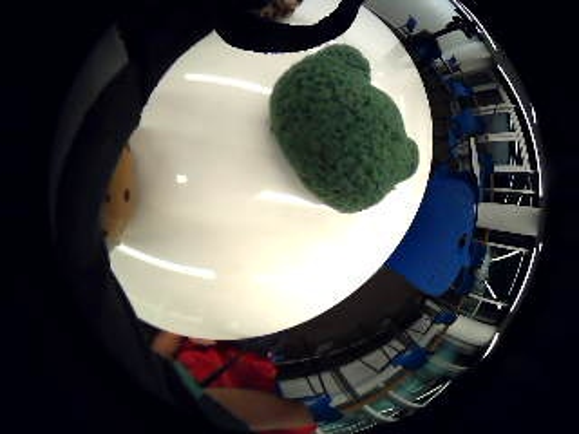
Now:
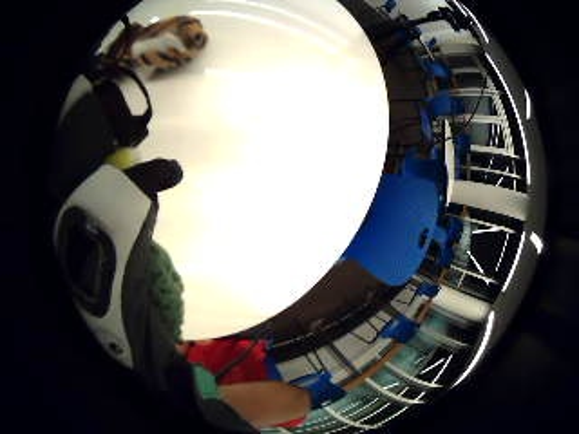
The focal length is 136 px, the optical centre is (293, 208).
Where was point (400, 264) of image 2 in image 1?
[445, 267]
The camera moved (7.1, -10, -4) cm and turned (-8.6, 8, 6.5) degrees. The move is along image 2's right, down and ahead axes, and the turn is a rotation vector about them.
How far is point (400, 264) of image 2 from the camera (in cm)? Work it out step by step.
Match in image 1: (445, 267)
Lens distortion: too large to triangulate
Depth by eye ≈ 34.6 cm
